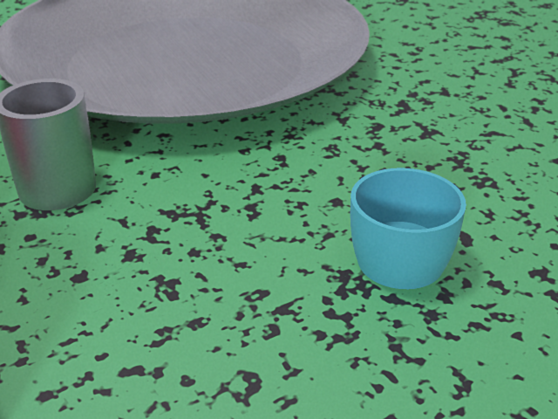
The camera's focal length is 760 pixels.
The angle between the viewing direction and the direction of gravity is 55 deg.
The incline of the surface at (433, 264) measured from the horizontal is 81 deg.
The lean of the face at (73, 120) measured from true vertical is 0 deg.
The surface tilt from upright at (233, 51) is 90 deg.
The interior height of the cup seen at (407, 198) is 2.9 cm.
